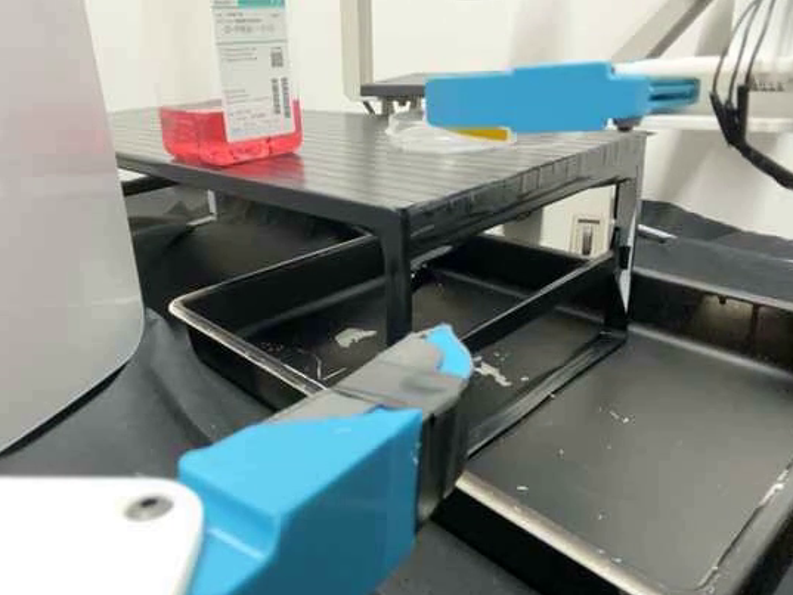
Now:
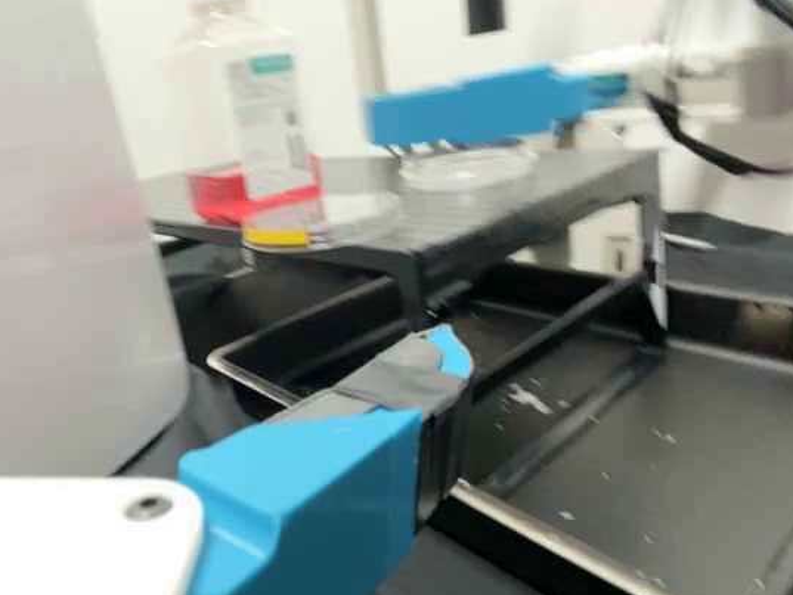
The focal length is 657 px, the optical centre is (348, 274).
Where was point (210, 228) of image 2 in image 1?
[182, 167]
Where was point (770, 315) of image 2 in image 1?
[732, 309]
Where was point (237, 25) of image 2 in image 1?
out of view
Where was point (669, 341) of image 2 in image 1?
[631, 327]
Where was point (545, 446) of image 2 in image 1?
[505, 419]
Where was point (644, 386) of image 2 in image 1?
[604, 368]
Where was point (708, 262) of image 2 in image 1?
[671, 252]
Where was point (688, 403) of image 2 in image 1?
[646, 388]
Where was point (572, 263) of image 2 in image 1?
[541, 241]
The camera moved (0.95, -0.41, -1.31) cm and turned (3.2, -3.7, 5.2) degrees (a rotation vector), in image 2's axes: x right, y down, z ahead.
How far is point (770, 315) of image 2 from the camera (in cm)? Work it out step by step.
In image 1: (732, 309)
Lens distortion: too large to triangulate
Estimated depth ~ 42.8 cm
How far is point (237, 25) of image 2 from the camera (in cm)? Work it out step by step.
In image 1: out of view, so can't triangulate
Estimated depth ~ 40.5 cm
